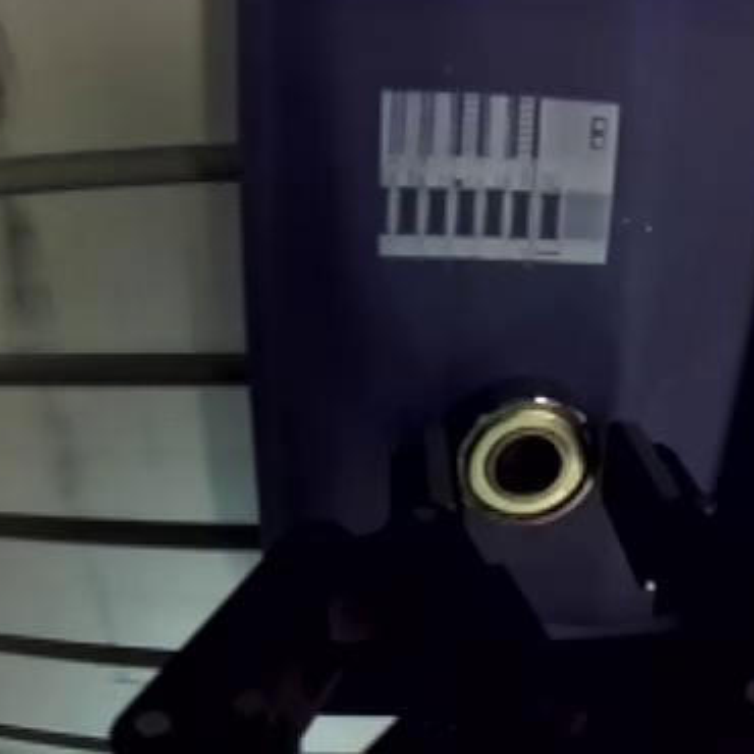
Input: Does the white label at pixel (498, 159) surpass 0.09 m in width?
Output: no
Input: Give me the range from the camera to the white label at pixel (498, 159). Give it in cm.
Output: About 15.8 cm.
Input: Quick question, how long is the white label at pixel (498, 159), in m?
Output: Roughly 0.049 m at its longest.
